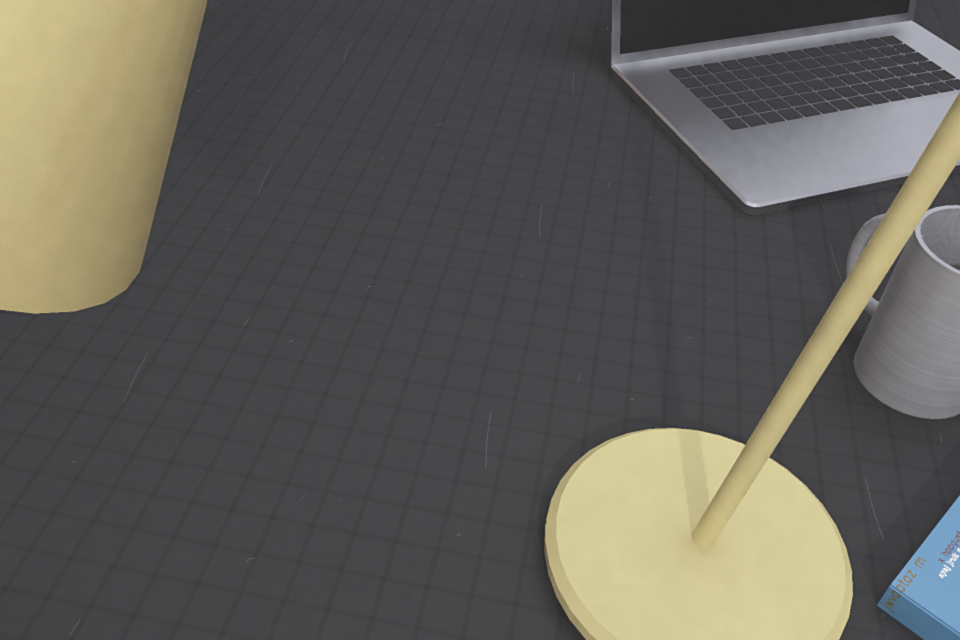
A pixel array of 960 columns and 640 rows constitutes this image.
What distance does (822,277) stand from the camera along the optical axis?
0.66 metres

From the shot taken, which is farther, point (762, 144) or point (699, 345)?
point (762, 144)

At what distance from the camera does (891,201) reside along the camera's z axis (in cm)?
73.4

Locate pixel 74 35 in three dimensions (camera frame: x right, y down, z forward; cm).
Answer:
(-7.1, -5.0, 16.0)

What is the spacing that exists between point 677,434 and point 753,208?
0.26 meters

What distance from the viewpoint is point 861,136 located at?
0.78m

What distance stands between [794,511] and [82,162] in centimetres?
41.9

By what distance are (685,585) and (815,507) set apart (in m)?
0.09

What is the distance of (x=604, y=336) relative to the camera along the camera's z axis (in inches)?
23.78

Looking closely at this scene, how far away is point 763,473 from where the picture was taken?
0.50 m

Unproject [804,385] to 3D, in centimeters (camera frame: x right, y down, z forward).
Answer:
(14.1, 2.9, 39.4)

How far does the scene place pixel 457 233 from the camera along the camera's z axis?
26.73 inches

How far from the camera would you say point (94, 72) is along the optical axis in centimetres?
16.5

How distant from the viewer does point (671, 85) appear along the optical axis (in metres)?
0.83

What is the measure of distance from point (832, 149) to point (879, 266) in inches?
17.81

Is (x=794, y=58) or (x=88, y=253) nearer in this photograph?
(x=88, y=253)

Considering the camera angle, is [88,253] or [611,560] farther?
[611,560]
